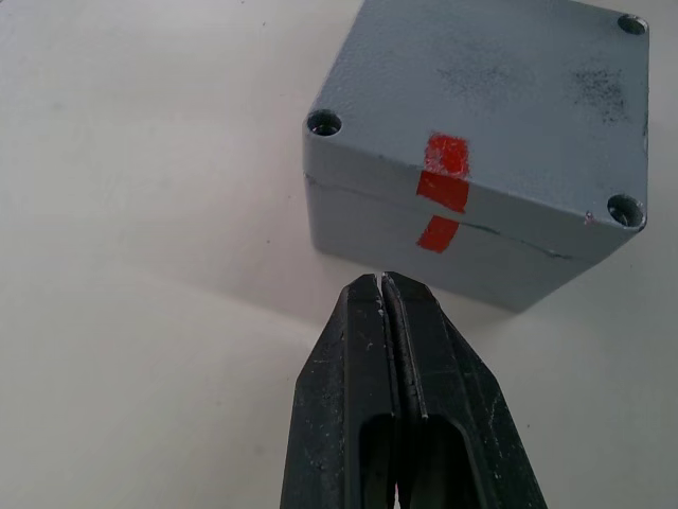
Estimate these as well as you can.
<question>From the camera, how far is point (577, 115)? I need it in cm. Answer in a sentence.</question>
<answer>Point (577, 115) sits 10.7 cm from the camera.</answer>
<question>Compute the depth of point (390, 191) in camera coordinates. I need it in cm. Answer in a sentence.</question>
<answer>The camera is separated from point (390, 191) by 10.9 cm.</answer>
<question>Estimate depth: point (306, 396). I need it in cm. Answer in a sentence.</question>
<answer>The depth of point (306, 396) is 6.3 cm.</answer>
